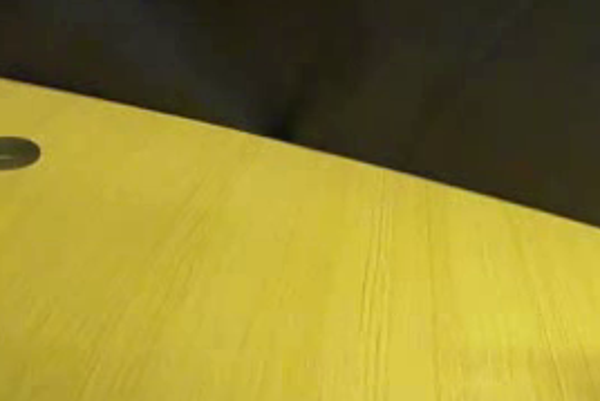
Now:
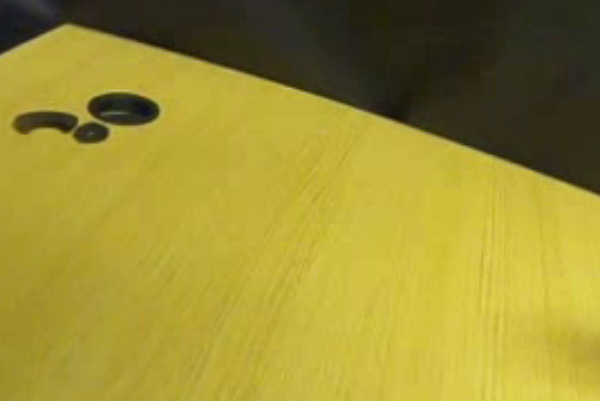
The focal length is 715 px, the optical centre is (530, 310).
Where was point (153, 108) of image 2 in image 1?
[34, 149]
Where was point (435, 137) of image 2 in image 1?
[322, 154]
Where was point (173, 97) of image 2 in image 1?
[54, 136]
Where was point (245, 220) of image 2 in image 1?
[122, 253]
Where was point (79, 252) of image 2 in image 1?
out of view
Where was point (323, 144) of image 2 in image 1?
[205, 170]
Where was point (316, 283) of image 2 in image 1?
[192, 311]
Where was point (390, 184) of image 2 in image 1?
[272, 205]
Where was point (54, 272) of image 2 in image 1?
out of view
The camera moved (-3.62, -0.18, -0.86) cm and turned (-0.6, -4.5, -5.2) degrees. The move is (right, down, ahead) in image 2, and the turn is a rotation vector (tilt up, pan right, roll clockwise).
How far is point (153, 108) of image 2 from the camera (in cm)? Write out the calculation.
Match in image 1: (34, 149)
Lens distortion: too large to triangulate
Depth ≈ 45.4 cm
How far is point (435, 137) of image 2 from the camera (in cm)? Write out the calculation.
Match in image 1: (322, 154)
Lens distortion: too large to triangulate
Depth ≈ 62.7 cm
